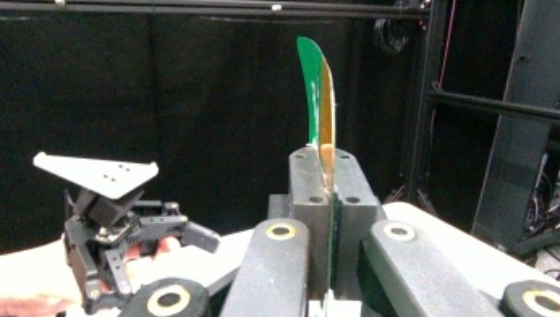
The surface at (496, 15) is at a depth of one hundred seventeen centimetres.
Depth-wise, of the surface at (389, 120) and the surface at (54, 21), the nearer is the surface at (54, 21).
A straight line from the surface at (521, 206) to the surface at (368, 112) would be seventy-two centimetres long.
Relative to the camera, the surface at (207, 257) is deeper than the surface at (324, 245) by forty-five centimetres.
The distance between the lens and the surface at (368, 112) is one hundred forty-five centimetres.
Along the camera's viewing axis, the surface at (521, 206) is one hundred thirty-eight centimetres out.
